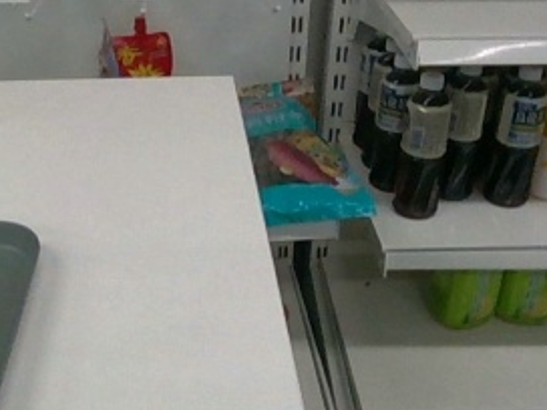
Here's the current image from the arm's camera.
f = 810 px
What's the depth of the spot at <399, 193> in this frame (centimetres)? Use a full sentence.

The estimated depth of the spot at <399, 193> from the camera is 112.4 cm.

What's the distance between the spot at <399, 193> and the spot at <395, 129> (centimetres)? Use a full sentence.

The direct distance between the spot at <399, 193> and the spot at <395, 129> works out to 8.8 cm.

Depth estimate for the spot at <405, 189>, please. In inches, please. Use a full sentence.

Looking through the camera, the spot at <405, 189> is about 44.0 in away.

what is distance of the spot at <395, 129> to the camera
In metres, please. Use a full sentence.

From where the picture was taken, the spot at <395, 129> is about 1.114 m away.

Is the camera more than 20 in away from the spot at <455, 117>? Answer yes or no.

yes

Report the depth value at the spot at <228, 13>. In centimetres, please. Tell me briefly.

The spot at <228, 13> is at a depth of 121.0 cm.

